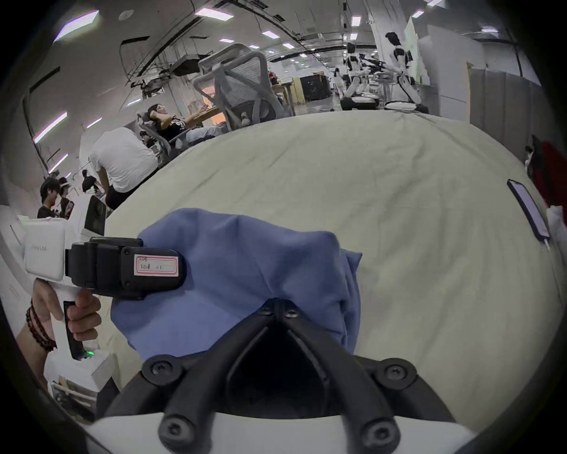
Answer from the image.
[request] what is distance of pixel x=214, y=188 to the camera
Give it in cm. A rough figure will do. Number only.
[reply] 33
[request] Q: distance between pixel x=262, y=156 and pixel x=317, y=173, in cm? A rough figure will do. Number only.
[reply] 19
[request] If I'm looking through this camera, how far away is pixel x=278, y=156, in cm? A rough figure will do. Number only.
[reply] 37
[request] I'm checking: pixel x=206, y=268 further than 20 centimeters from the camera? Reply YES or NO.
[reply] NO.
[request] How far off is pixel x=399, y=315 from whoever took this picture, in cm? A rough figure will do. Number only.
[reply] 10
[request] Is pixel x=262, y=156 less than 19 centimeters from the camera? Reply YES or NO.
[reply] NO.
